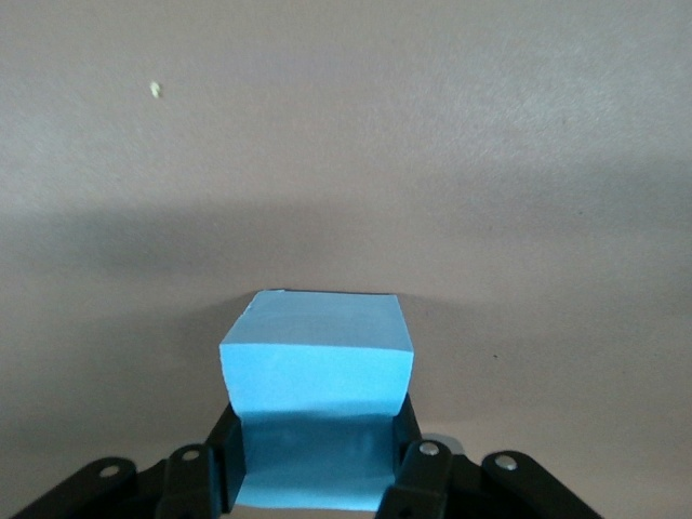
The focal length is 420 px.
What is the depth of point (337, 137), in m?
0.178
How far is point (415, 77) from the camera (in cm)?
17.3
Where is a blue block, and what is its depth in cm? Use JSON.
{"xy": [318, 362], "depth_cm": 13.2}
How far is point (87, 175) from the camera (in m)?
0.180
